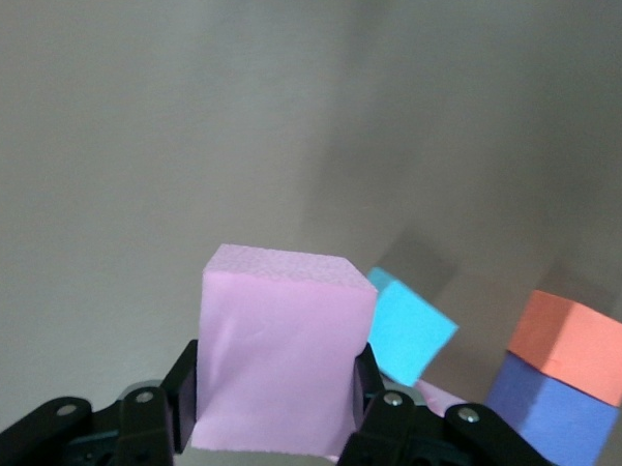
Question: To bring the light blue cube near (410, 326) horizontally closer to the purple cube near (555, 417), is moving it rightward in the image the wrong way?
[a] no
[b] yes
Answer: [a] no

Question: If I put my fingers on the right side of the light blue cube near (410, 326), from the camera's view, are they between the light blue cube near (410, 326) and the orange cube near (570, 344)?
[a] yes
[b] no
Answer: [a] yes

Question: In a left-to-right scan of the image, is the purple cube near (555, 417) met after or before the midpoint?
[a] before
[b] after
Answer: [b] after

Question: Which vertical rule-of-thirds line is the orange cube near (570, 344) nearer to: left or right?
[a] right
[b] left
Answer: [a] right

